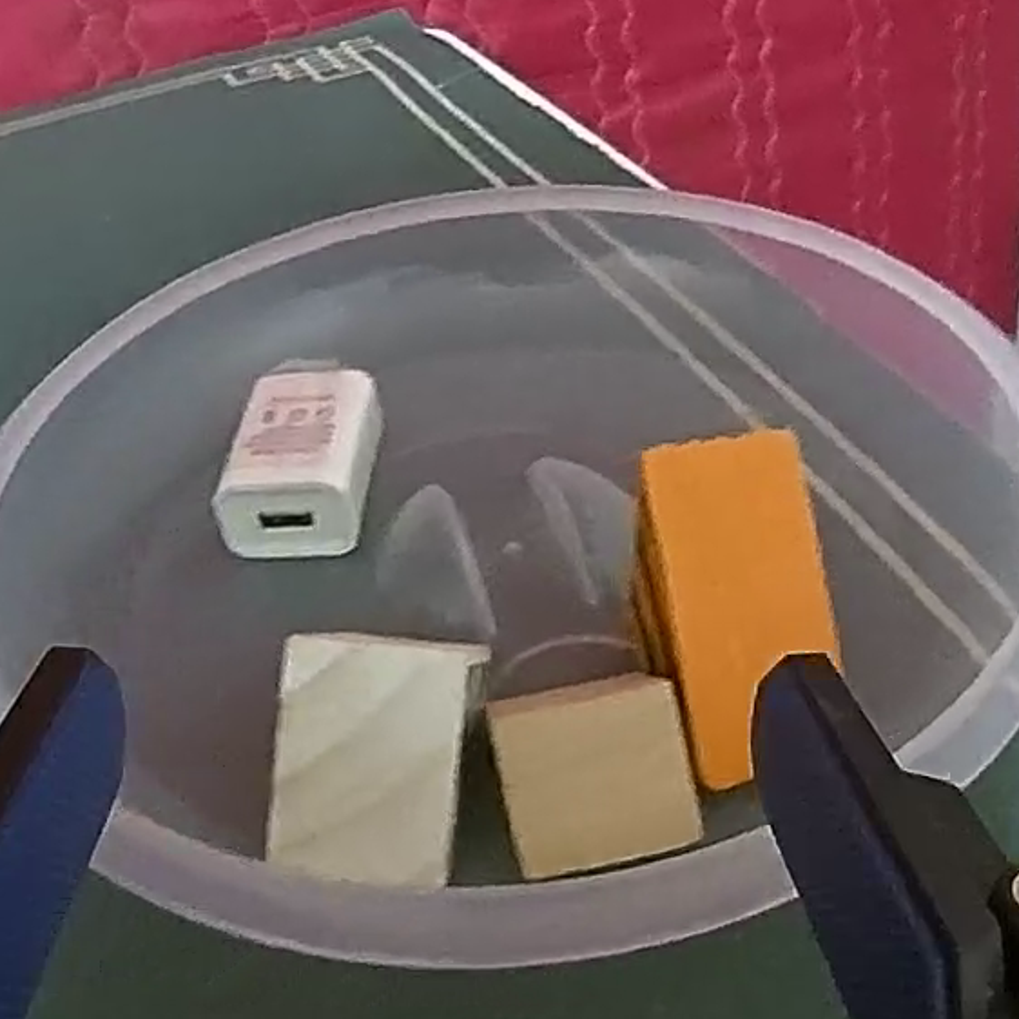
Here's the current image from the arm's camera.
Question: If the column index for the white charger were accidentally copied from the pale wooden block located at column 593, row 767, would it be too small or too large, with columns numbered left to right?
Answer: too large

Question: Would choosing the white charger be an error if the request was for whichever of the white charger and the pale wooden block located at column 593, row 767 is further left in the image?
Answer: no

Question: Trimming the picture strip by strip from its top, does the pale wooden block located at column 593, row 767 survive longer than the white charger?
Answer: yes

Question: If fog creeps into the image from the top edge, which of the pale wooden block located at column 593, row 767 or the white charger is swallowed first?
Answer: the white charger

